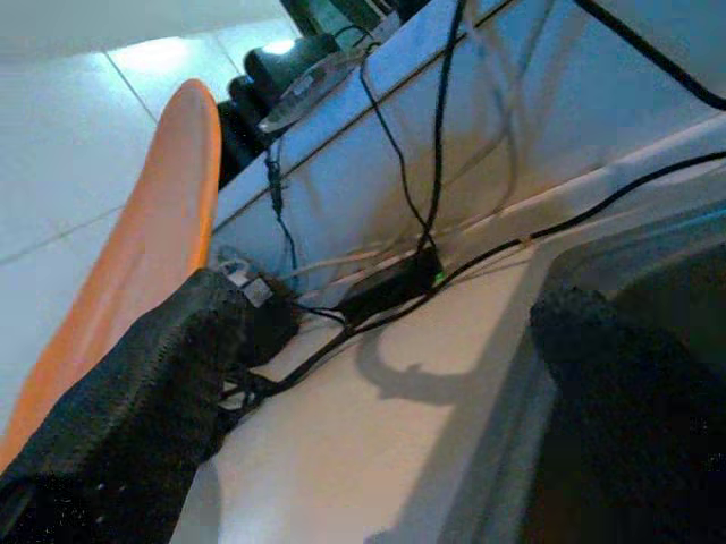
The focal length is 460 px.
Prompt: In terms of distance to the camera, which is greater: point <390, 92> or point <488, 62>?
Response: Of point <390, 92> and point <488, 62>, the one with the larger depth is point <390, 92>.

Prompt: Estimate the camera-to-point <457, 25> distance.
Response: Measured from the camera, point <457, 25> is 351 mm away.

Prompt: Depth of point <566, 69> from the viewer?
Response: Looking through the camera, point <566, 69> is about 353 mm away.

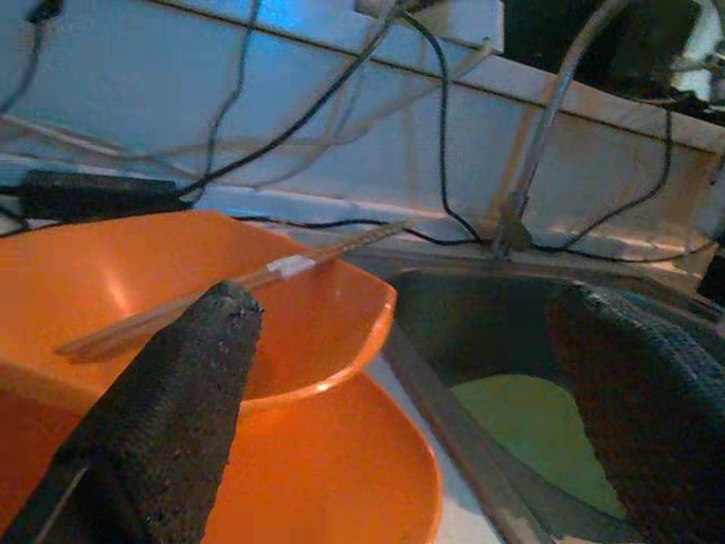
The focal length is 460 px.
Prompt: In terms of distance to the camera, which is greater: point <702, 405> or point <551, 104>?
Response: Of point <702, 405> and point <551, 104>, the one with the larger depth is point <551, 104>.

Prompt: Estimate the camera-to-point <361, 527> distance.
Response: Measured from the camera, point <361, 527> is 196 mm away.

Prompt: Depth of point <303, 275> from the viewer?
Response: Looking through the camera, point <303, 275> is about 304 mm away.

